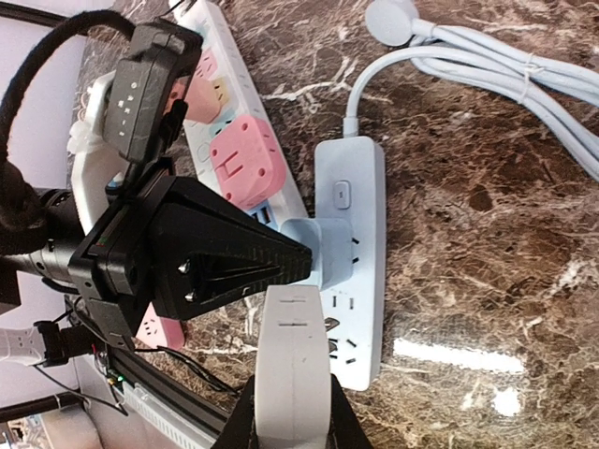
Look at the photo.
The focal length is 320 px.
The photo places the spot at pixel 458,120 at a depth of 185 millimeters.
As far as I can tell, the spot at pixel 325,273 is 174 millimeters from the camera.
The spot at pixel 338,195 is at a depth of 205 millimeters.
Seen from the camera, the spot at pixel 247,140 lies at a depth of 227 millimeters.
